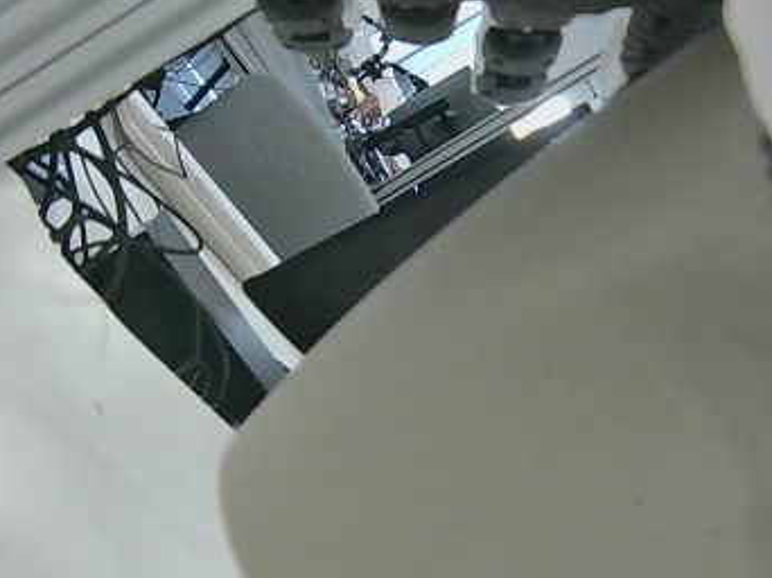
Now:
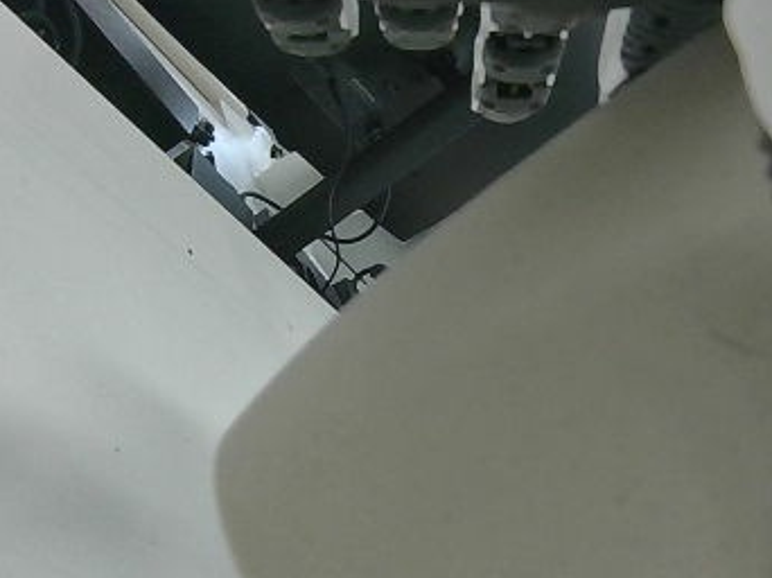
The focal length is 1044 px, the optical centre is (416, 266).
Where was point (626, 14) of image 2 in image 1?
on the gripper
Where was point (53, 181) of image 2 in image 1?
out of view
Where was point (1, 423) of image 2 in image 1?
out of view
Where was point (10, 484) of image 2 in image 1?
out of view
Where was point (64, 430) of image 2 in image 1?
out of view
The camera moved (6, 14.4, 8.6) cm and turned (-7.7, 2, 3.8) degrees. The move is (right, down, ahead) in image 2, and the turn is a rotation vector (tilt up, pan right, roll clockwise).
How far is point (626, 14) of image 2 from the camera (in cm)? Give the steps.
Match in image 1: it moves with the camera, so can't triangulate
Estimated depth: about 12.9 cm
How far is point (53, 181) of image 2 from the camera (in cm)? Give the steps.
Match in image 1: out of view, so can't triangulate
Estimated depth: about 50.9 cm
